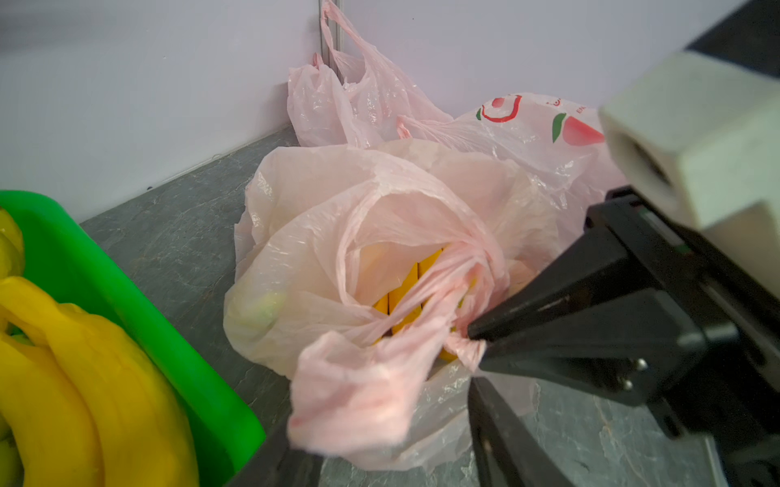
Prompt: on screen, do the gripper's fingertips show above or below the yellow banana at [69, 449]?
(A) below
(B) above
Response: (B)

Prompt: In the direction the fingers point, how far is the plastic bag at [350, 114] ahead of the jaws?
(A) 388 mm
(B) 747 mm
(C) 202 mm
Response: (A)

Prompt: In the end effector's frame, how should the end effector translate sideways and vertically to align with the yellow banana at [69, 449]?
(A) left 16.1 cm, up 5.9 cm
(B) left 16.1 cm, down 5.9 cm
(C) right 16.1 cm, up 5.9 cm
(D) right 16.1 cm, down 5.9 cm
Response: (B)

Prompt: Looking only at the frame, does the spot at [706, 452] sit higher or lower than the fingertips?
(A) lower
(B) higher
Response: (A)

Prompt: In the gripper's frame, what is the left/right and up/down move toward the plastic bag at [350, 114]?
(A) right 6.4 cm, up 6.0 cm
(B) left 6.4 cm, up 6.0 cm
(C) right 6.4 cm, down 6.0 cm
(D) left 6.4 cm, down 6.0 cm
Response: (B)

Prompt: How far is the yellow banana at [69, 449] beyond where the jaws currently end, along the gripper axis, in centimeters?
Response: 1.5 cm

